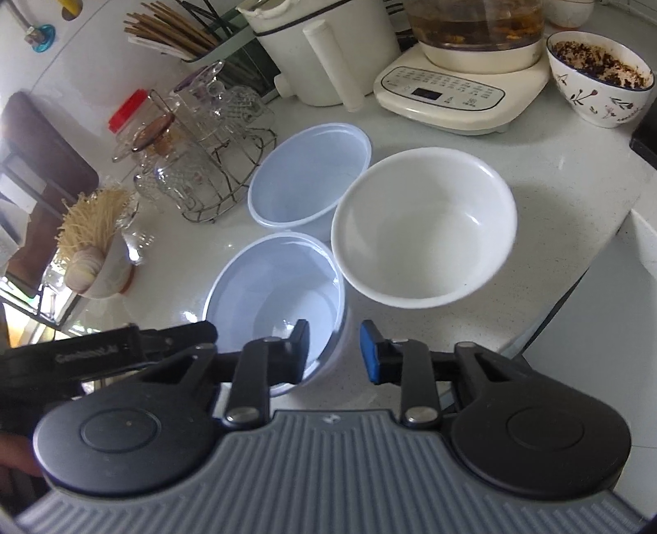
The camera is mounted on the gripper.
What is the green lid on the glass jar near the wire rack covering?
The lid is red, not green.
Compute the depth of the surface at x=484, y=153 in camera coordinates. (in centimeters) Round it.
24
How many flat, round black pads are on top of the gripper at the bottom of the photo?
There are two round black pads on the gripper.
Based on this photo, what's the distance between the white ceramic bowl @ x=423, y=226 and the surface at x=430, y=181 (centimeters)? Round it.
4
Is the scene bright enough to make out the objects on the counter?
Yes, the counter is brightly lit and its objects are easy to make out.
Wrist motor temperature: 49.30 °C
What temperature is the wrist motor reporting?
The wrist motor is reporting 49.30 °C.
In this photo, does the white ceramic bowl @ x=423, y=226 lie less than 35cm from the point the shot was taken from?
yes
